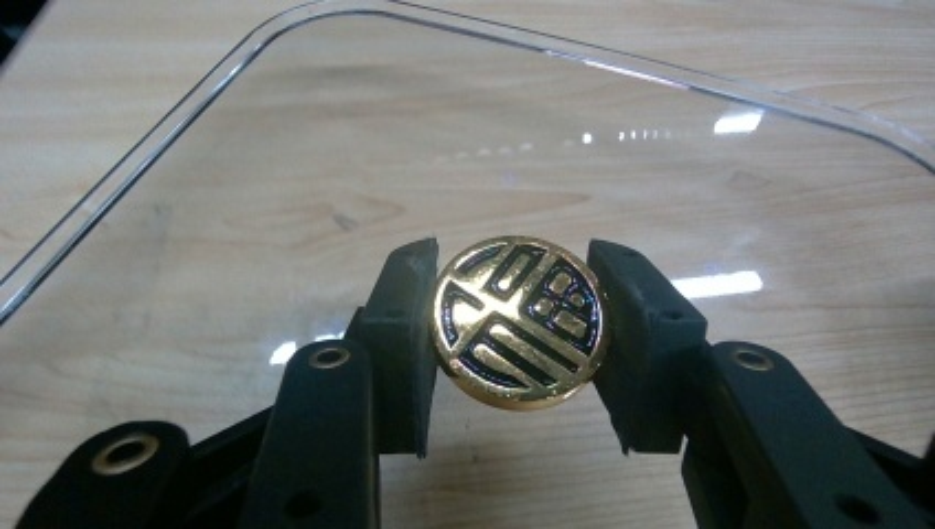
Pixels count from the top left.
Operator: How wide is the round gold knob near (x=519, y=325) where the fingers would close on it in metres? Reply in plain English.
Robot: 0.031 meters
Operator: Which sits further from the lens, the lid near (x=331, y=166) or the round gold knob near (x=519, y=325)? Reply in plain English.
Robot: Probably the lid.
